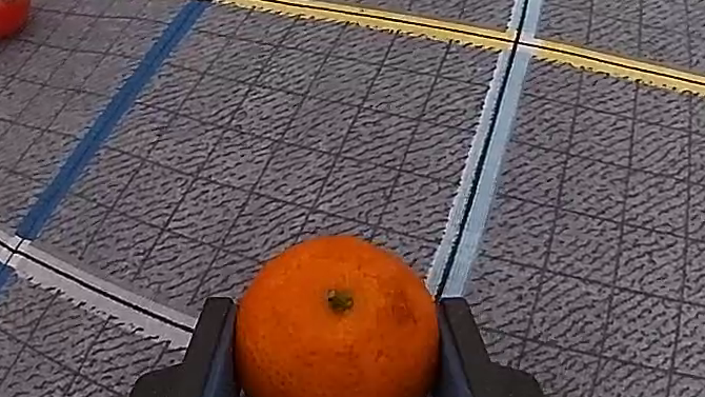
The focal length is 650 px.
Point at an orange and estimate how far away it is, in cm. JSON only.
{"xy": [338, 339], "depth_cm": 9.8}
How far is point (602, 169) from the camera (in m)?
0.150
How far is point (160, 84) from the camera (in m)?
0.187
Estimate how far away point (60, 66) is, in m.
0.200
